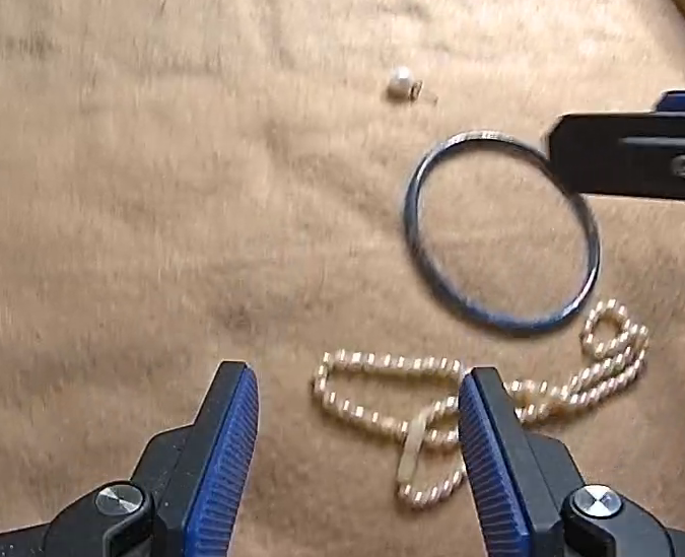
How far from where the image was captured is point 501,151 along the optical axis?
206 mm

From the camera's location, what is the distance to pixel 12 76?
17.5cm

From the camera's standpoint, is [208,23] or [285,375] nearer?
[285,375]

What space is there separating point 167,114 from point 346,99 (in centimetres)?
5.9

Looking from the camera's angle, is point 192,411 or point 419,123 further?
point 419,123

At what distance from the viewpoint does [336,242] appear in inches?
7.07

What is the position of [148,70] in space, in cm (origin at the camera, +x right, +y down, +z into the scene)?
(-6.3, -6.7, 18.8)

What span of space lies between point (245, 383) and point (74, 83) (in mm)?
125

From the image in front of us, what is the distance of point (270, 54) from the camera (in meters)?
0.201

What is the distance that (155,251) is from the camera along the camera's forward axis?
0.166 m

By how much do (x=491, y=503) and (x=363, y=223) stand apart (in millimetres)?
107

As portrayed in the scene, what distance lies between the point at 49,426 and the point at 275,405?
5.9cm

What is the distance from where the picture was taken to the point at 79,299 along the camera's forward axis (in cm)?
15.6

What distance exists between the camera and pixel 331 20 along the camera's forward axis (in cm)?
21.3

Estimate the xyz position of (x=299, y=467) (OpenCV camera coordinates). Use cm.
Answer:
(-1.1, 4.8, 15.4)

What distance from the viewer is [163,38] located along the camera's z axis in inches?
7.63

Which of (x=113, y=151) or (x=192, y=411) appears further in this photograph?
(x=113, y=151)
